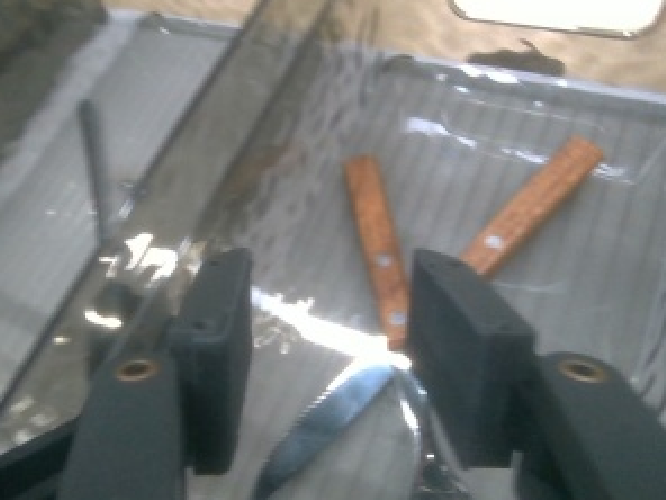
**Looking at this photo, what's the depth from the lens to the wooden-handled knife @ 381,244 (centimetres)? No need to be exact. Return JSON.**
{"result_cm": 21}

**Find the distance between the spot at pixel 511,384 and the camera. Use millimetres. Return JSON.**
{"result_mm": 73}

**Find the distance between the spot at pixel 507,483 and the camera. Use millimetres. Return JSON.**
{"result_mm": 180}

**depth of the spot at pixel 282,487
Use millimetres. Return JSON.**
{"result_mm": 188}

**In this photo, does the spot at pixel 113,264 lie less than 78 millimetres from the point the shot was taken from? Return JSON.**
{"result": false}

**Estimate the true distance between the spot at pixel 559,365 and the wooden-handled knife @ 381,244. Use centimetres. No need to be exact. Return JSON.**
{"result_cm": 14}

